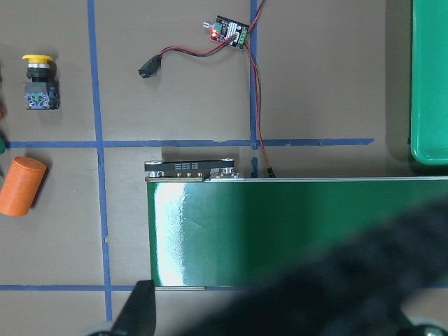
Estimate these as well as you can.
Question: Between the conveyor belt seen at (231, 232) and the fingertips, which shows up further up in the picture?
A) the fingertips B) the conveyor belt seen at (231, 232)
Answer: B) the conveyor belt seen at (231, 232)

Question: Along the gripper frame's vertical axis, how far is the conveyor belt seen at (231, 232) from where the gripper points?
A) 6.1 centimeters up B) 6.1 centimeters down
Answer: B) 6.1 centimeters down

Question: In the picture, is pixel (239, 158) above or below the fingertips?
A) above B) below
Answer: A) above

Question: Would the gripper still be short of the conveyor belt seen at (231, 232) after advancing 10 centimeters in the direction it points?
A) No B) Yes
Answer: B) Yes

